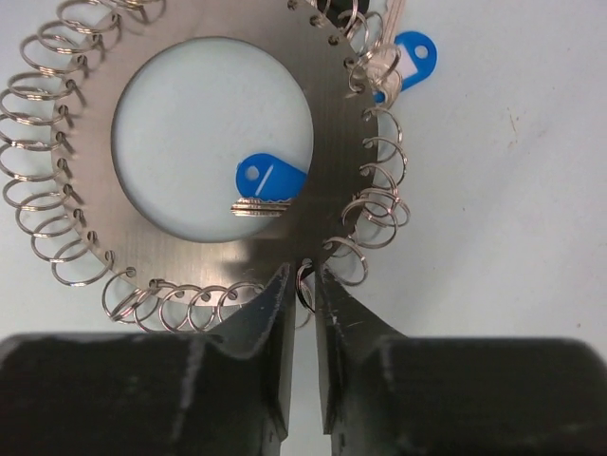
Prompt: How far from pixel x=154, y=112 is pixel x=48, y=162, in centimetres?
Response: 5.1 centimetres

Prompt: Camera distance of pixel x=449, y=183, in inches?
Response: 6.5 inches

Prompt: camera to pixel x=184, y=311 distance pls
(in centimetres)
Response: 15.8 centimetres

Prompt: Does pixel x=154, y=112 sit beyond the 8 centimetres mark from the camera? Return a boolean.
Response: true

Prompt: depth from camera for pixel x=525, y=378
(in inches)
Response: 1.3 inches

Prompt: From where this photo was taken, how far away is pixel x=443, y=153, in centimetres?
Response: 16.5 centimetres

